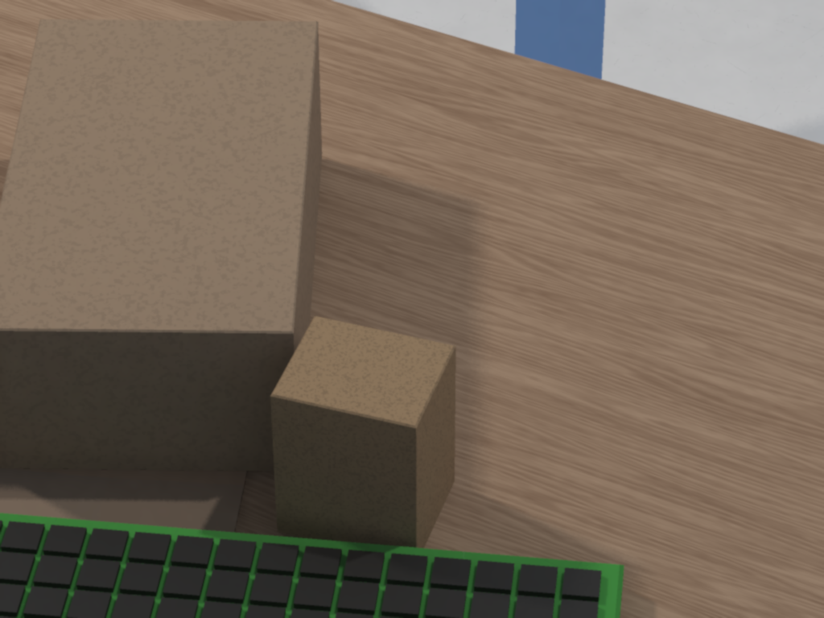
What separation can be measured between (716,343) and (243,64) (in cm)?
27.2

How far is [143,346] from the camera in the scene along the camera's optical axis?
1209mm

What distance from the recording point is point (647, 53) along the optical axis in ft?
9.704

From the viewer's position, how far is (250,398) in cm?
122.8

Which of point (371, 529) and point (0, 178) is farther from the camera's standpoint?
point (0, 178)

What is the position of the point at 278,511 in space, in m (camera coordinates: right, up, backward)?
(-0.060, -0.091, -1.221)

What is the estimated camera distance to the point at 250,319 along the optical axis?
3.965 feet

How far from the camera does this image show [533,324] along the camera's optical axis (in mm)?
1340

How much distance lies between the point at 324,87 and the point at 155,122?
0.190 m

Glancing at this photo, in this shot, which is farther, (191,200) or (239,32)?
(239,32)

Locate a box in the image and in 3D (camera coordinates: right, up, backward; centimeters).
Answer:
[364,435], at (-2.1, -5.5, -117.3)

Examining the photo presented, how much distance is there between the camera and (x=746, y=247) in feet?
4.545

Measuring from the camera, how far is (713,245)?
1386 mm

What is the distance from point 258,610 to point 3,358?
0.165 m

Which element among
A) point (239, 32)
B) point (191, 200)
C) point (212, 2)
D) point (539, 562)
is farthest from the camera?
point (212, 2)

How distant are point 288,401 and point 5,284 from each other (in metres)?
0.149

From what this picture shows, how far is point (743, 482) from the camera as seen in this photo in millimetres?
1254

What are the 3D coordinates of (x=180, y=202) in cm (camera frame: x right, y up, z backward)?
(-10.8, 5.0, -127.3)
